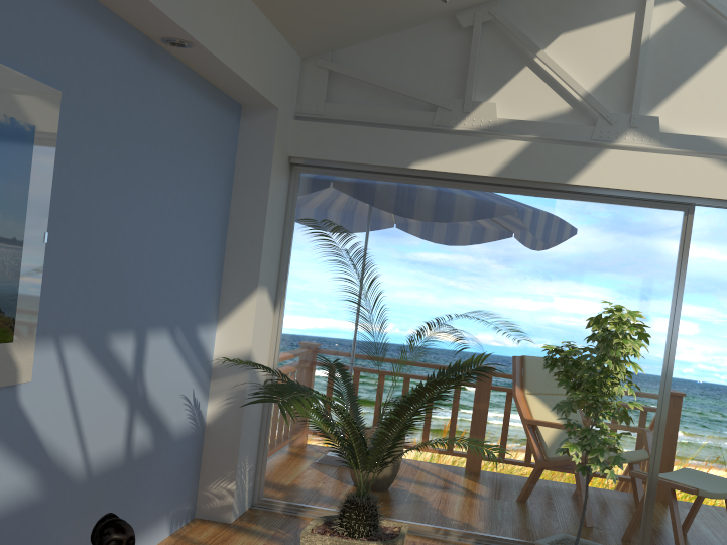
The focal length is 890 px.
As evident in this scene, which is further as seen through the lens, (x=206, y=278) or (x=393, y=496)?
(x=393, y=496)

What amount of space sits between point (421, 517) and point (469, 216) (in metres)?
1.70

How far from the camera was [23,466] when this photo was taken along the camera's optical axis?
2.90m

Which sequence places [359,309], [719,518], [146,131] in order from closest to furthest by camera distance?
[146,131]
[359,309]
[719,518]

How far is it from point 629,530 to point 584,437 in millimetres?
931

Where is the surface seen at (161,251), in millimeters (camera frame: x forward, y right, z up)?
(3869, -872, 89)

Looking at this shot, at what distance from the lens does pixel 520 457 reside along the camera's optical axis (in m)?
4.88

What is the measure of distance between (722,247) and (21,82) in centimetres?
992

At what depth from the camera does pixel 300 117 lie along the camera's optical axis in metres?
5.07

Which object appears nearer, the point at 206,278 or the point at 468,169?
the point at 206,278

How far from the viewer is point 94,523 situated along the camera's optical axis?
11.4 ft

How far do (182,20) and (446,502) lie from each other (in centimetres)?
295

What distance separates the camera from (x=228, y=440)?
470 centimetres

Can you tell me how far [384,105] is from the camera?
5.02m

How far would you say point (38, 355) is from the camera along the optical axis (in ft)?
9.59

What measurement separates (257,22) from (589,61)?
1.82 metres

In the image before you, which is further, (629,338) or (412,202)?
(412,202)

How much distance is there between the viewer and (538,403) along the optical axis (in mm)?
4867

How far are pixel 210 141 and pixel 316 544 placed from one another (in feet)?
6.38

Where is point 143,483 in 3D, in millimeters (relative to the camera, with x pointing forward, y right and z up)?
(3948, -982, -944)

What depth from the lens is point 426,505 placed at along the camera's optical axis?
16.2 feet

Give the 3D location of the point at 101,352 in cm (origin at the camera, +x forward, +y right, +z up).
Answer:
(338, -100, -31)

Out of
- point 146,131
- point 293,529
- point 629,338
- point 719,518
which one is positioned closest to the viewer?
point 146,131
